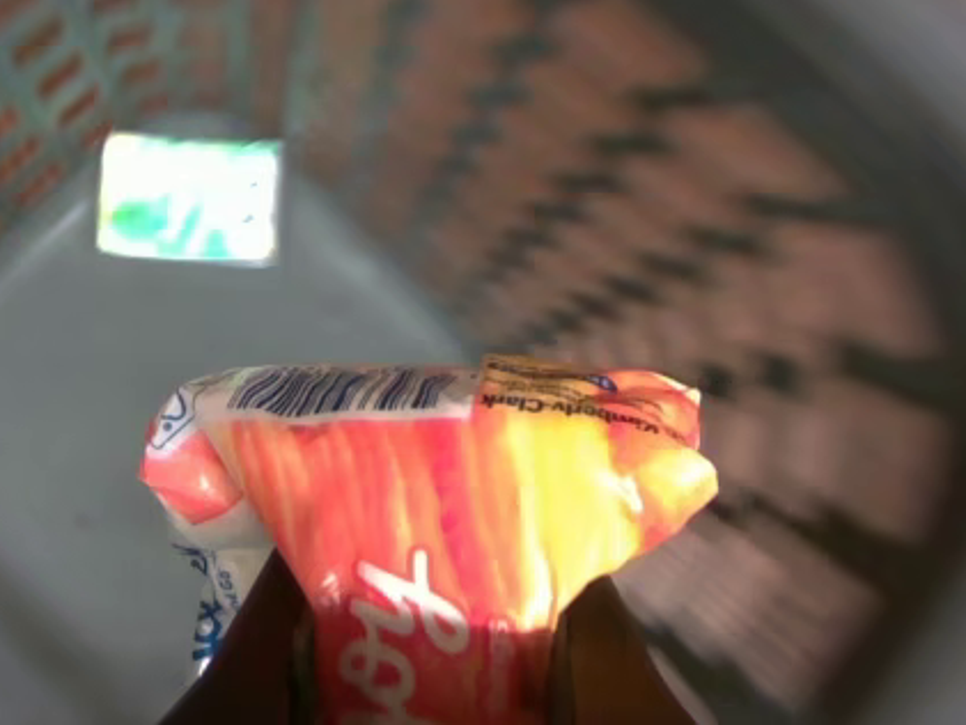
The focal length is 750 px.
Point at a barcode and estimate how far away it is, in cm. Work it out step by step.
Pixel: (292, 391)
Edges: (237, 392), (441, 392)
Apparent size = 441 - 237 = 204 px
Actual size ≈ 2.5 cm
Depth = focal length * actual size / apparent size = 750 * 2.5 / 204 = 9.2 cm
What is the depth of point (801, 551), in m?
0.15
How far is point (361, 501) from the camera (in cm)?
7.6
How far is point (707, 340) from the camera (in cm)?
20.2
